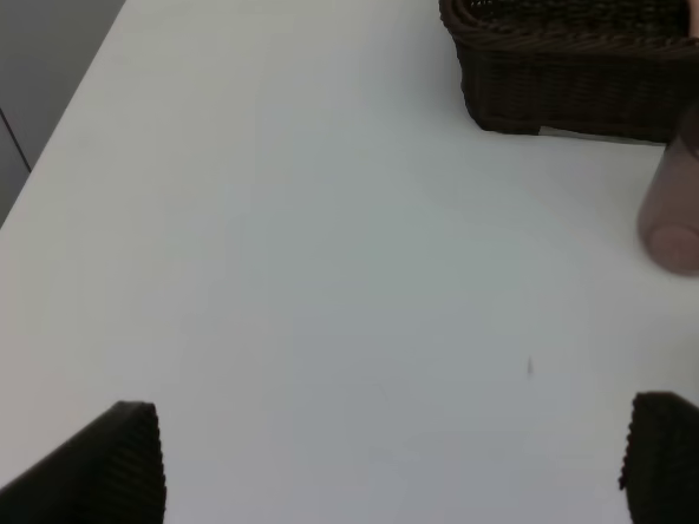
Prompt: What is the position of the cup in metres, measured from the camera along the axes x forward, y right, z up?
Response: 0.418, 0.184, 0.017

